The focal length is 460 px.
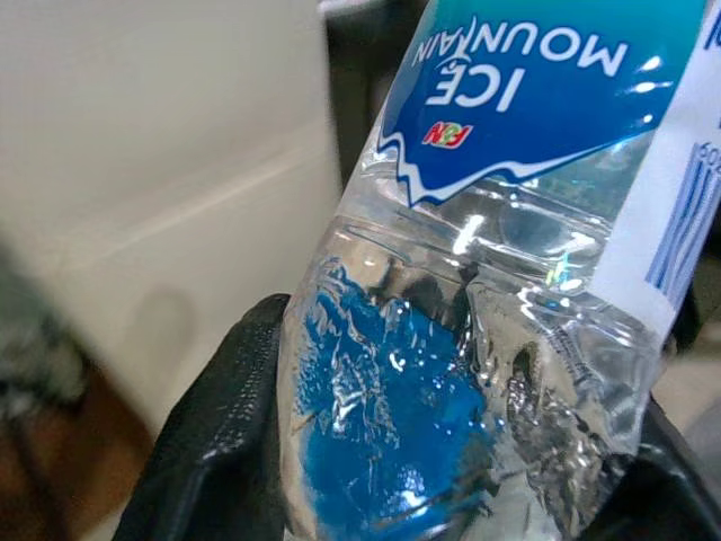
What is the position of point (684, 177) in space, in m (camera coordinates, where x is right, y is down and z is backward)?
(0.041, -0.012, -0.059)

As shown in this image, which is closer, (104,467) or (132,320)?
(132,320)

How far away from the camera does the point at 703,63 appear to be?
0.060 m

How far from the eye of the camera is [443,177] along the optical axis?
0.071 metres

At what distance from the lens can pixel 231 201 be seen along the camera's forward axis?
0.441 meters

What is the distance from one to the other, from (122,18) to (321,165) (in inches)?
8.69

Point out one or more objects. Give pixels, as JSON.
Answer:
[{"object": "blue label", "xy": [394, 395]}]

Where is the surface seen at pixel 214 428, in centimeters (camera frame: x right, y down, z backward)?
(-2.0, 2.1, -6.0)

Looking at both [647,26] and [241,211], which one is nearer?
[647,26]

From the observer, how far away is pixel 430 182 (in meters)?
0.072

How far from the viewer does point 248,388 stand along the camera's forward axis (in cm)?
6.5

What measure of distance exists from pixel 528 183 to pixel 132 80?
1.161ft

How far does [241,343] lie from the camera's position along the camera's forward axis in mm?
74

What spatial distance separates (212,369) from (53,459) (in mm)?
960

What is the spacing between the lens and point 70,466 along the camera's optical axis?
0.813 metres

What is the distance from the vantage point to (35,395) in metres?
0.851

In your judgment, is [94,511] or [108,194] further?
[94,511]
